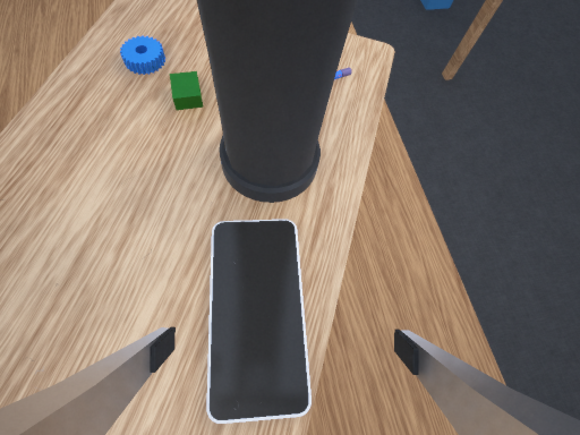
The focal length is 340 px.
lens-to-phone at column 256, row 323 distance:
24.8 cm
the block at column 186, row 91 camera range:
32.5 cm
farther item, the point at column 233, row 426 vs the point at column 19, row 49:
The point at column 19, row 49
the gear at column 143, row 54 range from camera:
34.4 cm
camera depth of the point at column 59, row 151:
30.4 cm
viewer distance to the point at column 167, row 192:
29.6 cm
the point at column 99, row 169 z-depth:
30.0 cm
